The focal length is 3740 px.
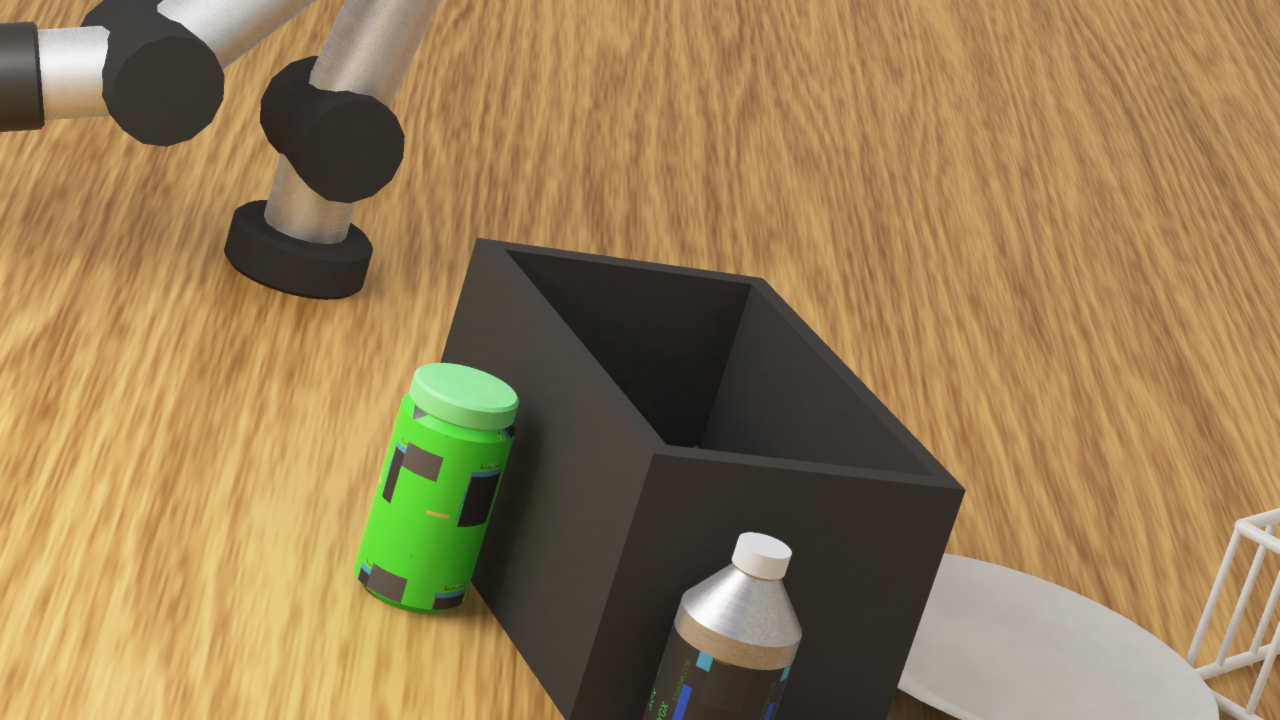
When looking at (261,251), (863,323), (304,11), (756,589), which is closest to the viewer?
(756,589)

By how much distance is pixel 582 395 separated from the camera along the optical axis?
2129 millimetres

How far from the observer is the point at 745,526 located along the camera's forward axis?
2.083 m

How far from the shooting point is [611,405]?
209.4 cm

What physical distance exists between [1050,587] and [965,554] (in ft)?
0.287

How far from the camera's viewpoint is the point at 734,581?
2030mm

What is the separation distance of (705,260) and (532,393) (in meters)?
0.760

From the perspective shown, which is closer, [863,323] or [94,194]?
[94,194]

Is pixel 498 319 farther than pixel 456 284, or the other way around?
pixel 456 284

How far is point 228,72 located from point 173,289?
520 mm

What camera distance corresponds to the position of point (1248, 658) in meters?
2.462

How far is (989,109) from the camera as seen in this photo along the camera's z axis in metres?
3.621

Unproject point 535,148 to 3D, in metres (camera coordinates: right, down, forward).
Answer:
(-0.086, -0.174, 3.080)

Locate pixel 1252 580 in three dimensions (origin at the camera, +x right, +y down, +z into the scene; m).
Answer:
(0.395, 0.142, 2.413)

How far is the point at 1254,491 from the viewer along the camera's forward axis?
2803 millimetres

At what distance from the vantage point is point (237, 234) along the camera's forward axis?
8.556 ft

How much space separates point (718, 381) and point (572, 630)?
1.057ft
